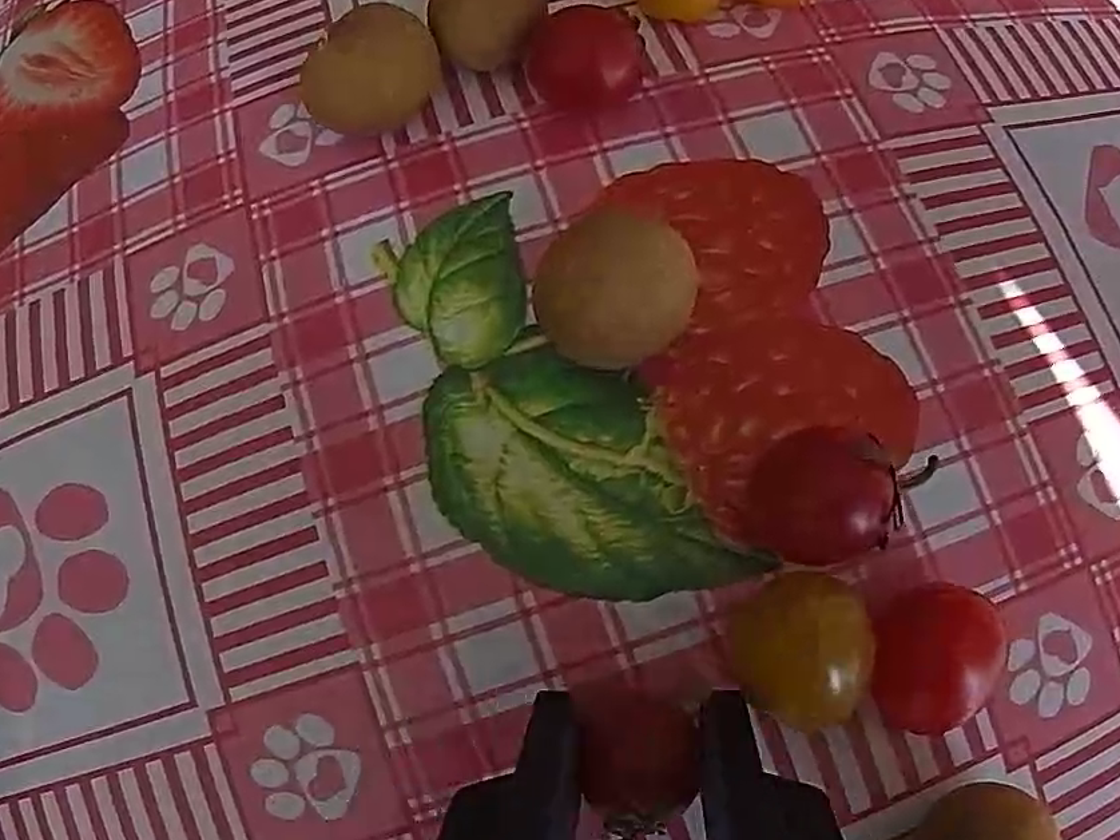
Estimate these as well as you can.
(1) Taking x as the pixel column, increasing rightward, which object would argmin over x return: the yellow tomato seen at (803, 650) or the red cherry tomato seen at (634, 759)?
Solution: the red cherry tomato
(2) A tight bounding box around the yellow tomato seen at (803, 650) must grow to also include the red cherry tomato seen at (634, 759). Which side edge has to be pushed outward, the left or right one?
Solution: left
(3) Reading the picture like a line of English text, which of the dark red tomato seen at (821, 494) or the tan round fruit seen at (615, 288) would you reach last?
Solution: the dark red tomato
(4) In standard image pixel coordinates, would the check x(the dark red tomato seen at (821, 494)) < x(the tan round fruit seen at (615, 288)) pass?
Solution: no
